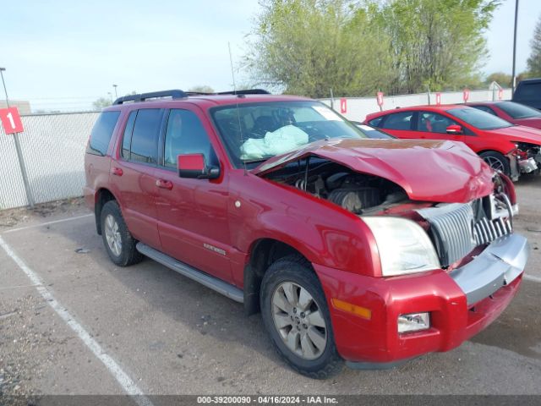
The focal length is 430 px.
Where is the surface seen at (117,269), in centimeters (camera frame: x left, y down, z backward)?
(189, 82, -529)

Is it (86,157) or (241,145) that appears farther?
(86,157)

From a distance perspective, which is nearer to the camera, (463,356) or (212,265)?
(463,356)

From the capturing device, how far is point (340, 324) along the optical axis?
246 centimetres

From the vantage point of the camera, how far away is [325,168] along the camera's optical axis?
317cm

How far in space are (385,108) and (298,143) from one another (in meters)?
15.6

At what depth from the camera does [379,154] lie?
2820 millimetres

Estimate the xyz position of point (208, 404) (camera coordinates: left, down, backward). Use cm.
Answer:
(40, 129, -272)

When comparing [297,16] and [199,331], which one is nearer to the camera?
[199,331]

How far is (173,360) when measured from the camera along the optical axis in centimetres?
323

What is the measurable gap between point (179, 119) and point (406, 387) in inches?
112

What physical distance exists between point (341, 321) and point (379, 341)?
248mm

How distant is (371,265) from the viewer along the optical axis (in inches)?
90.6

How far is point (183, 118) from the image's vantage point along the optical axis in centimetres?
387

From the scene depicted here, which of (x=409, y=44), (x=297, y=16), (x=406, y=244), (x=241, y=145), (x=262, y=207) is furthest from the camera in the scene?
(x=409, y=44)

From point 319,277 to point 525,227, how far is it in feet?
14.5

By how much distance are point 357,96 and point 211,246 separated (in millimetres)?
21856

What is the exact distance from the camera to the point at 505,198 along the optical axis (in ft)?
10.5

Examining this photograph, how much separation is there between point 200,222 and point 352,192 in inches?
54.3

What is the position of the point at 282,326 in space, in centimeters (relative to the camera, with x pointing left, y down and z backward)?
(-9, 86, -297)

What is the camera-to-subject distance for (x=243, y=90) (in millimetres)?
4914

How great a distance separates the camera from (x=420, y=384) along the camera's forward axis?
2.74 metres

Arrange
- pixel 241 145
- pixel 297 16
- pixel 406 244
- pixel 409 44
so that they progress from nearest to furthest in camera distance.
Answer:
pixel 406 244, pixel 241 145, pixel 297 16, pixel 409 44
